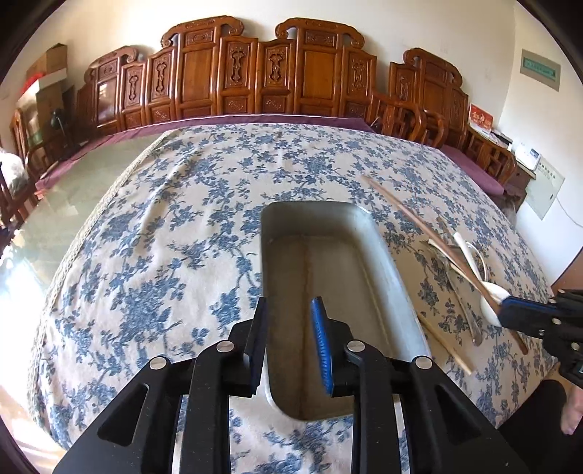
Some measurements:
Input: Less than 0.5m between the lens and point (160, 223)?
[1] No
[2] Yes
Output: [2] Yes
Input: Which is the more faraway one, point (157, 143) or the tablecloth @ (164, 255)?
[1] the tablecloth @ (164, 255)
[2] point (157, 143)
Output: [2] point (157, 143)
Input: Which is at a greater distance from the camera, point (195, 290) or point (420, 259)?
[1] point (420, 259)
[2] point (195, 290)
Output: [1] point (420, 259)
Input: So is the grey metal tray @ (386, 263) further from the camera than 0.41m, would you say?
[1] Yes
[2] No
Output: [2] No
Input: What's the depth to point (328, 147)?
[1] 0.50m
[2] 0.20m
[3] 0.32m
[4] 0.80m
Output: [1] 0.50m
